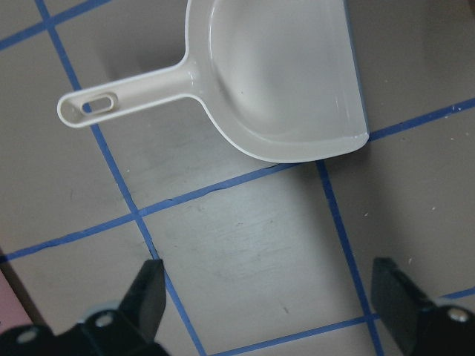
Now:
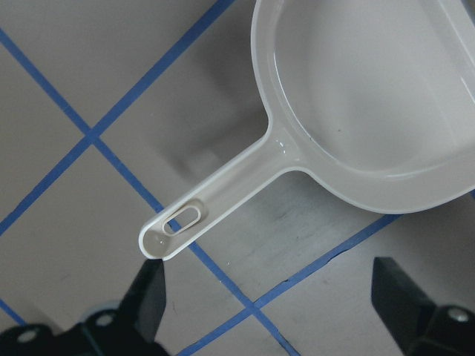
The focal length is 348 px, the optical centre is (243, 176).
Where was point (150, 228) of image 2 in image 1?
[69, 99]
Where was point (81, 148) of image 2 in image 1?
[35, 31]
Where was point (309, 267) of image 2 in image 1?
[191, 194]
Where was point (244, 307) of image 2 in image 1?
[130, 212]
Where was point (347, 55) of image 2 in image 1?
[266, 37]
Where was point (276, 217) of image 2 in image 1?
[177, 145]
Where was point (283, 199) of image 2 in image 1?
[187, 132]
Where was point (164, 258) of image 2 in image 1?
[74, 125]
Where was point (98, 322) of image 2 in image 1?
on the gripper
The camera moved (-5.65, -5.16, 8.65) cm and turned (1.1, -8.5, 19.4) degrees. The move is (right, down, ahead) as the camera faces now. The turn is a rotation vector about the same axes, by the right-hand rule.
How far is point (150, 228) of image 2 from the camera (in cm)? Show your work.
In image 1: (69, 99)
Lens distortion: small
Corrected for the turn = (69, 99) rotated by (-1.1, 8.5, -19.4) degrees = (116, 160)
Disparity in y = 160 - 228 = -68 px
Pixels from centre = 160 - 176 = -16 px
Depth = (focal length · move down - pixels from centre · move ahead) / disparity = (348 · (-5.16) - (-16) · 8.65) / (-68) = (-1795.68 - (-138.4)) / (-68) = -1657.28 / (-68) = 24.4 cm
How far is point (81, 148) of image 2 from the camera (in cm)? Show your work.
In image 1: (35, 31)
Lens distortion: small
Corrected for the turn = (35, 31) rotated by (-1.1, 8.5, -19.4) degrees = (69, 112)
Disparity in y = 112 - 148 = -36 px
Pixels from centre = 112 - 176 = -64 px
Depth = (focal length · move down - pixels from centre · move ahead) / disparity = (348 · (-5.16) - (-64) · 8.65) / (-36) = (-1795.68 - (-553.6)) / (-36) = -1242.08 / (-36) = 34.5 cm
